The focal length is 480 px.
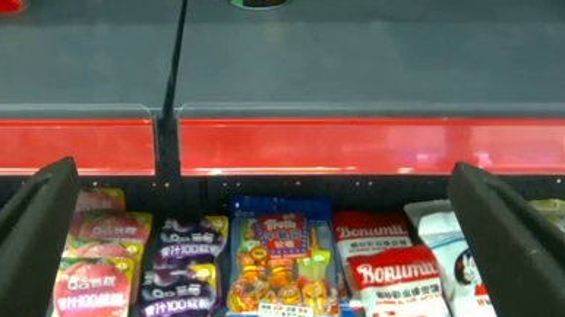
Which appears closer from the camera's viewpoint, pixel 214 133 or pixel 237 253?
pixel 214 133

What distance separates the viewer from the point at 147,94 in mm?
336

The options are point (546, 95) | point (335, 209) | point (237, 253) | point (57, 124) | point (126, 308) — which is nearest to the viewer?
point (57, 124)

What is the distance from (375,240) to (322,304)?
15.2cm

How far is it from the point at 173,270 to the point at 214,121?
15.91 inches

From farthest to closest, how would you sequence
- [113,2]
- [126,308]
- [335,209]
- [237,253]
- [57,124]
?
[335,209]
[237,253]
[126,308]
[113,2]
[57,124]

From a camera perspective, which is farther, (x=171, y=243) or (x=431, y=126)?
(x=171, y=243)

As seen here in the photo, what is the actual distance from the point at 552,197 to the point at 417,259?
0.310 meters

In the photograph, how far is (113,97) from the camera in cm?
33.0

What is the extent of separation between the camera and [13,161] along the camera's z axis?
32.1cm

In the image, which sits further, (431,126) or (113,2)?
(113,2)

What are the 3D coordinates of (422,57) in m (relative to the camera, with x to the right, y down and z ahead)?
(0.110, -0.079, 0.400)

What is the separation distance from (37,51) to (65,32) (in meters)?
0.037

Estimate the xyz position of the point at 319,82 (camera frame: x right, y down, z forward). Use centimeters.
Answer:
(2.7, -5.4, 36.0)

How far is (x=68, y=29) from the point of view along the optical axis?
16.27 inches

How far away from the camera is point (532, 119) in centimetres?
34.8

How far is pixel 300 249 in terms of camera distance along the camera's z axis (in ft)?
2.267

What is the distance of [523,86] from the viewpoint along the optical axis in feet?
1.217

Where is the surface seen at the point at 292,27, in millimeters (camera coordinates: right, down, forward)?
(7, -114, 434)

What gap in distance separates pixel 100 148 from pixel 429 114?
227mm

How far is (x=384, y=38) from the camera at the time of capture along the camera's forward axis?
423 mm

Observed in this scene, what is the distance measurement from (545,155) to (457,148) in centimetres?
6.3

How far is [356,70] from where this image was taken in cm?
37.7
